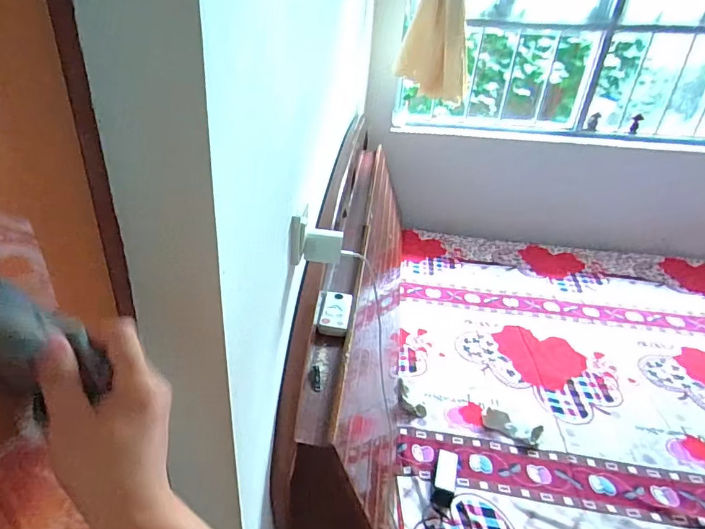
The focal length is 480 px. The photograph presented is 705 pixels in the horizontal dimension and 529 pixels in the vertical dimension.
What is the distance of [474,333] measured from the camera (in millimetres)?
1716

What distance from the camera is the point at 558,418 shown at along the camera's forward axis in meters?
1.428

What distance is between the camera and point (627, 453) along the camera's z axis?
1.336m

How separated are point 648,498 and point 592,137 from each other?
1.733 meters

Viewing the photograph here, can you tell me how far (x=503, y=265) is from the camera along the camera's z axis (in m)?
2.162

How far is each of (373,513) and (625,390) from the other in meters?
0.958

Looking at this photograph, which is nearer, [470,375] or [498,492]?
[498,492]

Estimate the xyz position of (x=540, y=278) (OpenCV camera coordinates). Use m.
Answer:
(0.763, 0.063, 2.087)

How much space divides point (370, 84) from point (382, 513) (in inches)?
69.02

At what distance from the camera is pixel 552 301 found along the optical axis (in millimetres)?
1953

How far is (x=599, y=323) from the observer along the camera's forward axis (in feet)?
6.017

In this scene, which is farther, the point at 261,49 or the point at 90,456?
the point at 261,49

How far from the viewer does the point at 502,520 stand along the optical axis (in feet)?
3.741

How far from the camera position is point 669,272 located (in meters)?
2.204

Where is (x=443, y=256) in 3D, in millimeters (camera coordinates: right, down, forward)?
(387, -32, 2175)

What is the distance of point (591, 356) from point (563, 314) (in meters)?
0.234

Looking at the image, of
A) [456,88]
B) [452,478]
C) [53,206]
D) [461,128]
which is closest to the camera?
[53,206]

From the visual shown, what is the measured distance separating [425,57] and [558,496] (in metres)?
1.594

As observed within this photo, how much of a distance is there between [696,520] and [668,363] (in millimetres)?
591

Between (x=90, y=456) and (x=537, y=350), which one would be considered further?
(x=537, y=350)

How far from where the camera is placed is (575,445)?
1330 mm

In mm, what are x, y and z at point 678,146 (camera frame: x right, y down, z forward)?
(1349, -491, 2212)

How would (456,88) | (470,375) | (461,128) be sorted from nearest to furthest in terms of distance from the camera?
(470,375)
(456,88)
(461,128)
